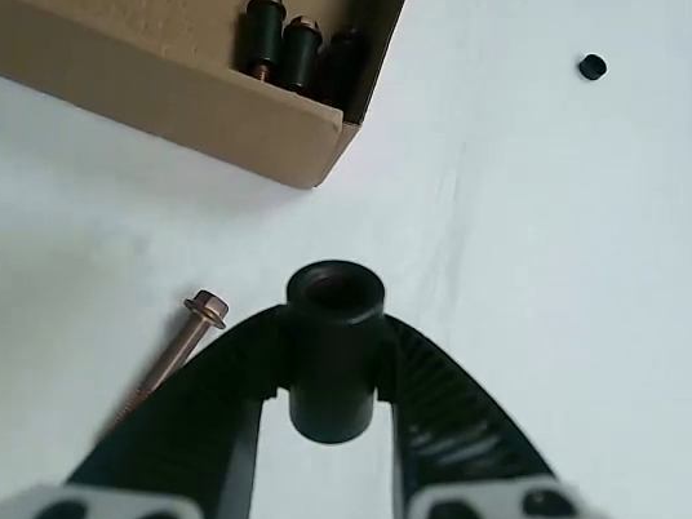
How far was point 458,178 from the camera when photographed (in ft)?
1.022

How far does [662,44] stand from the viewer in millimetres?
389

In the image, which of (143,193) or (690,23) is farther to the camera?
(690,23)

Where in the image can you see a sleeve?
(336, 296)

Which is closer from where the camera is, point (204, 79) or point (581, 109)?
point (204, 79)

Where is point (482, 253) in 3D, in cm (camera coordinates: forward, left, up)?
(29.9, -7.0, 0.3)

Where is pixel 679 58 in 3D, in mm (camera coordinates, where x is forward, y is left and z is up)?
(389, -226, 136)

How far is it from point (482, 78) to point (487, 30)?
37 millimetres

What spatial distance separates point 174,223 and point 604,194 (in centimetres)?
23.7

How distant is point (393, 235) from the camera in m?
0.290

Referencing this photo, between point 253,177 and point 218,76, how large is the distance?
6.9 centimetres

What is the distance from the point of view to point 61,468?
22.3 cm

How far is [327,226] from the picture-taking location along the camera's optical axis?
283mm

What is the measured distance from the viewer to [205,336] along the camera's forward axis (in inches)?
9.83

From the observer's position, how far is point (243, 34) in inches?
12.02

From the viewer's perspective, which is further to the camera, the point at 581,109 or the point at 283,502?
the point at 581,109

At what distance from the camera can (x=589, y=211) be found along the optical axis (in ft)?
1.069

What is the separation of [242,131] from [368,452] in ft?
0.488
